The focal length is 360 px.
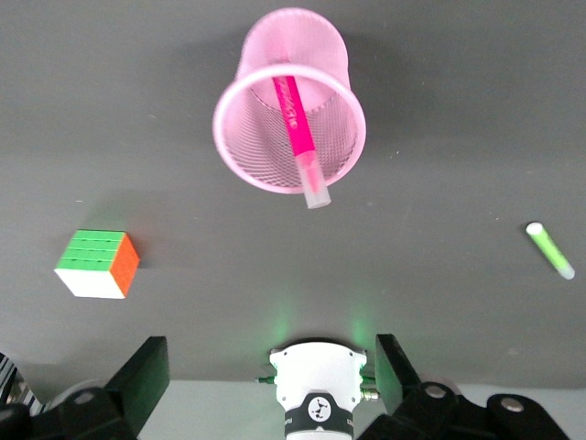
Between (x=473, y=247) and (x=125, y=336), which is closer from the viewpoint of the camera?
(x=473, y=247)

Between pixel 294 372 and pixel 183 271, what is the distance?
0.922 feet

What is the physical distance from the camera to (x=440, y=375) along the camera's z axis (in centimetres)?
77.2

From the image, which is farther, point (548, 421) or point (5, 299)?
point (5, 299)

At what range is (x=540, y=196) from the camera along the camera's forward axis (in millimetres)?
372

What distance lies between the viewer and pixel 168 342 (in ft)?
2.24

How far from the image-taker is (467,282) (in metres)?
0.50

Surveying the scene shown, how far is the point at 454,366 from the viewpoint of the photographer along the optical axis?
729 mm

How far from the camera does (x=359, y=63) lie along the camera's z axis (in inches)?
10.84

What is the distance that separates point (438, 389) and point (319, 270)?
382mm

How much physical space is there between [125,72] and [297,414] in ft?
1.79

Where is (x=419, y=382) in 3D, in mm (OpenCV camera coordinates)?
(40, 51, 114)

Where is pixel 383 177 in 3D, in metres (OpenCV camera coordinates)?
(0.089, -0.047, 0.361)

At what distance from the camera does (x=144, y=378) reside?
0.13m

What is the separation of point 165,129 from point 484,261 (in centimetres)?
41.3

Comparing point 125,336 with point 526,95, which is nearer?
point 526,95

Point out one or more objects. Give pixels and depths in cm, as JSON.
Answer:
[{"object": "marker", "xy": [298, 127], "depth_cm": 22.8}, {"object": "cup", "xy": [246, 137], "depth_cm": 25.5}]

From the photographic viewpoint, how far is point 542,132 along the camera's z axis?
12.40 inches
